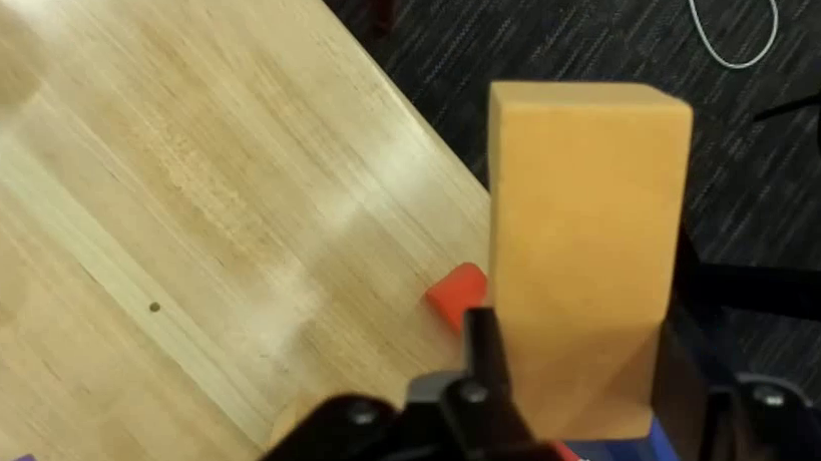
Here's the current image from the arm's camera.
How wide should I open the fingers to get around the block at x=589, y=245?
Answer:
roughly 4 cm
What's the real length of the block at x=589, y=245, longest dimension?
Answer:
roughly 8 cm
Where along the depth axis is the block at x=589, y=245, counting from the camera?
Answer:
roughly 16 cm
